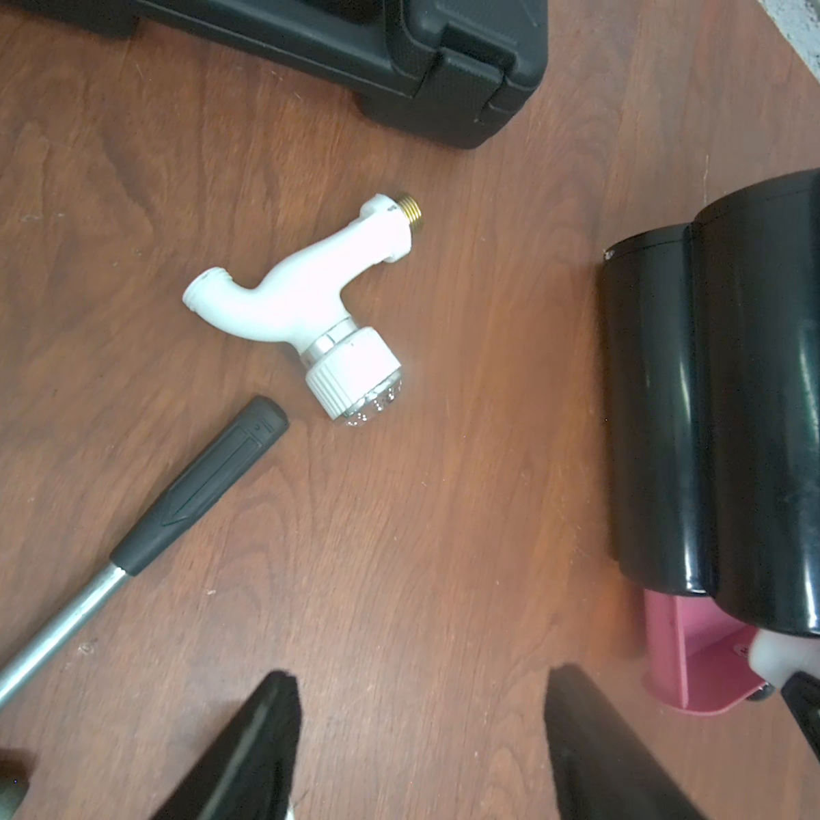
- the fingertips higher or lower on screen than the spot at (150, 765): higher
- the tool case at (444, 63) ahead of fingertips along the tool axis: 16.1 cm
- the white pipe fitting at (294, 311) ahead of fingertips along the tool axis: 12.3 cm
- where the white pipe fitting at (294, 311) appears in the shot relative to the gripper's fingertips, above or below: above
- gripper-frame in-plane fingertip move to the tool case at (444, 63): 0.7 cm right, then 12.4 cm up
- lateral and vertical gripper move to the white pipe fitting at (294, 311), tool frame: 5.5 cm left, then 4.1 cm up
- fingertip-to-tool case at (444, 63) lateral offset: 0.7 cm right
